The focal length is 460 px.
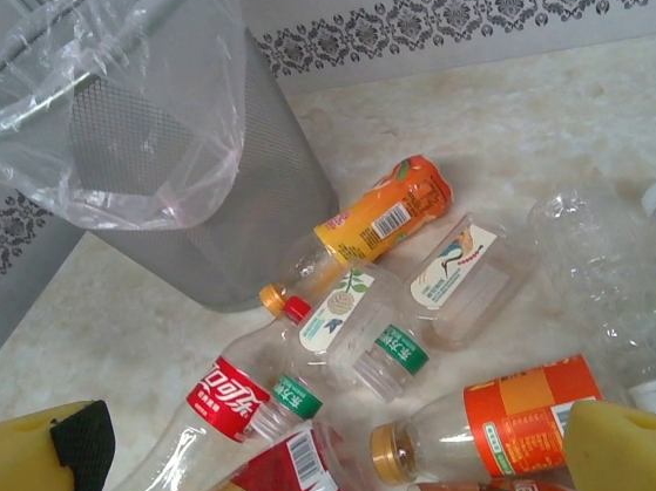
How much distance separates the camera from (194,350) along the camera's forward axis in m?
0.497

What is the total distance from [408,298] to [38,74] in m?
0.408

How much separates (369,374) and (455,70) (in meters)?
0.427

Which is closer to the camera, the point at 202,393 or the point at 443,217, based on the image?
the point at 202,393

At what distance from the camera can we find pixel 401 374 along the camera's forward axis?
0.338 m

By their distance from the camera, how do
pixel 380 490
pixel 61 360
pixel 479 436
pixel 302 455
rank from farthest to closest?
pixel 61 360 → pixel 380 490 → pixel 302 455 → pixel 479 436

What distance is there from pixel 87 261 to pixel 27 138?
1.558 ft

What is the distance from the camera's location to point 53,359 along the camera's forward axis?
0.600m

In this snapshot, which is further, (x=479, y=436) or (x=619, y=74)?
(x=619, y=74)

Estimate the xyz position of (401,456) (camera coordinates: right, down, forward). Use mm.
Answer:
(49, 140, 302)

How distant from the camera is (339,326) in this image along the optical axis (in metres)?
0.360

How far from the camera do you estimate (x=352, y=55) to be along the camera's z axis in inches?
25.10

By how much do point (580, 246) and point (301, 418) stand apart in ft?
0.791

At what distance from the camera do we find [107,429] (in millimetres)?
93

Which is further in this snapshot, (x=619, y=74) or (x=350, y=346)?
(x=619, y=74)

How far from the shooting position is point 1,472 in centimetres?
6.5

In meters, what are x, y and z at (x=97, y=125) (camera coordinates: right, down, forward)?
(-0.143, -0.074, 0.288)

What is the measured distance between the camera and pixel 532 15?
0.508m

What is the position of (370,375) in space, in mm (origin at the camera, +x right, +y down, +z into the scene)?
(31, 96, 338)

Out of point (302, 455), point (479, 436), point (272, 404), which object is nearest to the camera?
point (479, 436)

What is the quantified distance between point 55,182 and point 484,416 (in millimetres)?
314

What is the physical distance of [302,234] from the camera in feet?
1.493

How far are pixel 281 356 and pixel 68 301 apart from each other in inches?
16.56
